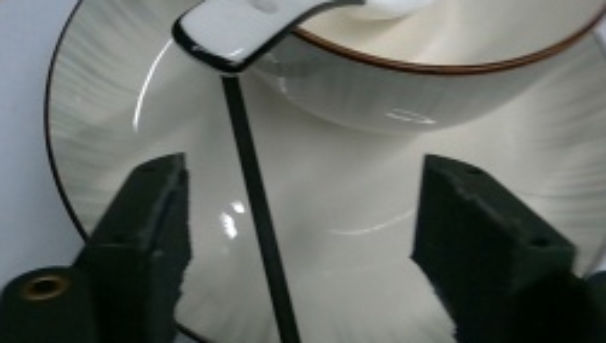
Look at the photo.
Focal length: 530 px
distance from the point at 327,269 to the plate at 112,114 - 0.09m
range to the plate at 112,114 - 0.17m
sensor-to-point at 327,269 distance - 0.16m
